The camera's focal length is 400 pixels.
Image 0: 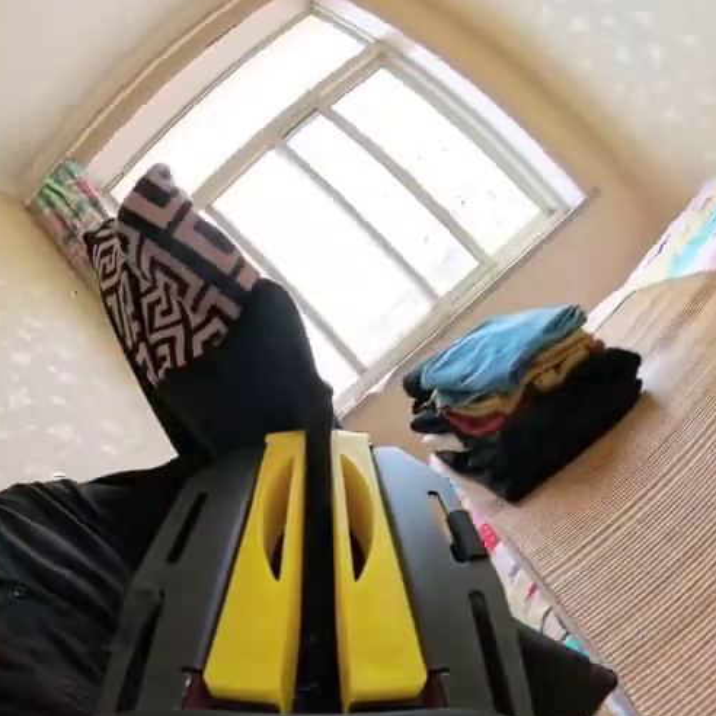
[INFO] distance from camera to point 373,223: 2.2 m
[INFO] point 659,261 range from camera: 1.3 m
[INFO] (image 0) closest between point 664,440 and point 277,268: point 664,440
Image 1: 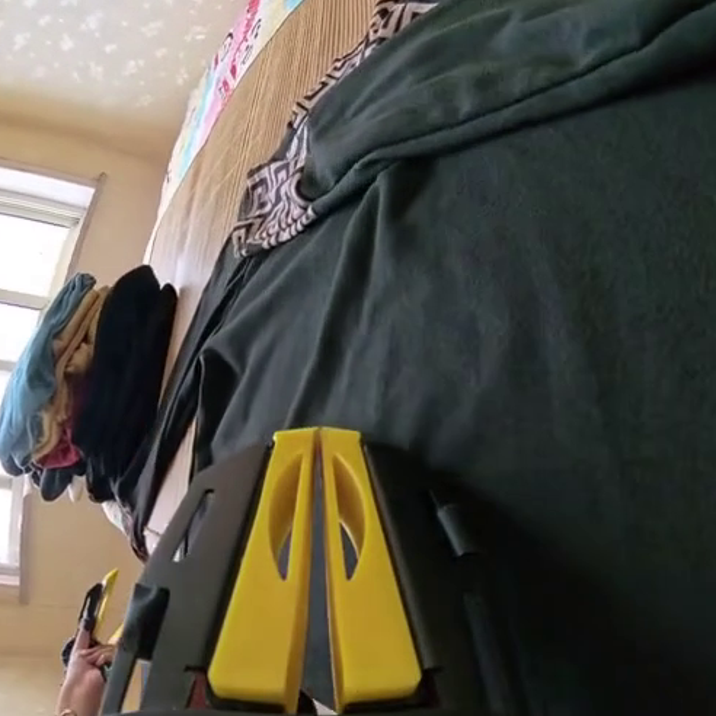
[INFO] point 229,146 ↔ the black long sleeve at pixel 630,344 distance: 0.8 m
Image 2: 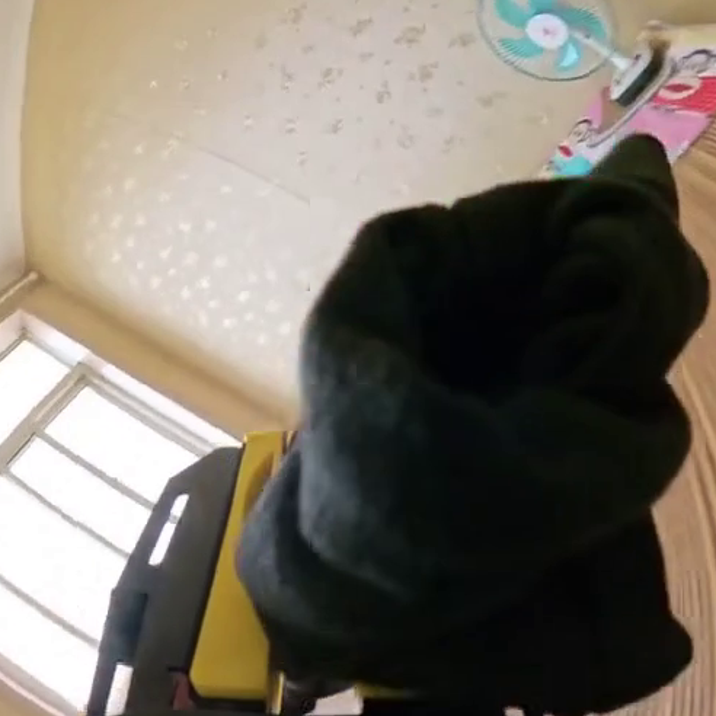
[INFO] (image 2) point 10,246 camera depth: 2.3 m
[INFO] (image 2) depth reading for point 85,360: 2.5 m
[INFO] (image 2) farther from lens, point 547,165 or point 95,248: point 95,248
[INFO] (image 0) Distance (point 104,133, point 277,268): 1.6 m
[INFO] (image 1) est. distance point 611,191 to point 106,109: 2.3 m
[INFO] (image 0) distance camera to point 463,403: 0.9 m
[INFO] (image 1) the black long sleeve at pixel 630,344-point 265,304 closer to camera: the black long sleeve at pixel 630,344
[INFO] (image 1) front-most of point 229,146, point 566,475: point 566,475
